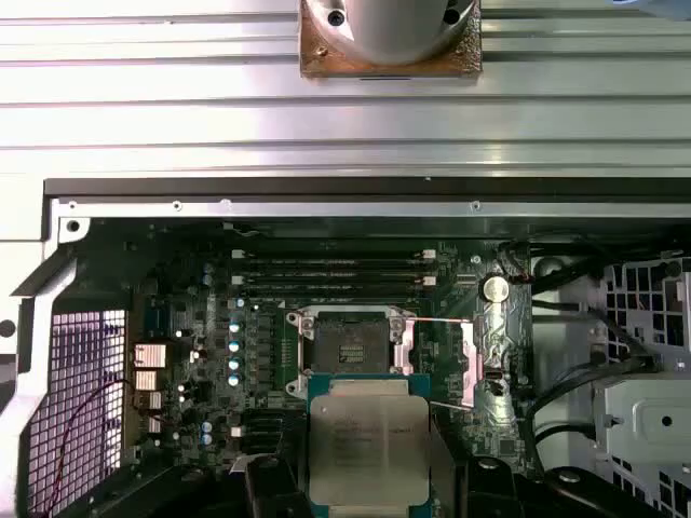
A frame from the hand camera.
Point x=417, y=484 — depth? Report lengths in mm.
149 millimeters or so.
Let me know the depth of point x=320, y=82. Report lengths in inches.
Depth: 14.8 inches.
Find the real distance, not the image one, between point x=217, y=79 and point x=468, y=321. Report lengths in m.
I get 0.299 meters.
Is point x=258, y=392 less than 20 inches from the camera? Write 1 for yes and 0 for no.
1
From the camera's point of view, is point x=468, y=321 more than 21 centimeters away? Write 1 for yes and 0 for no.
1
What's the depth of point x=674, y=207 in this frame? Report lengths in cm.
That's 19.2 centimeters.
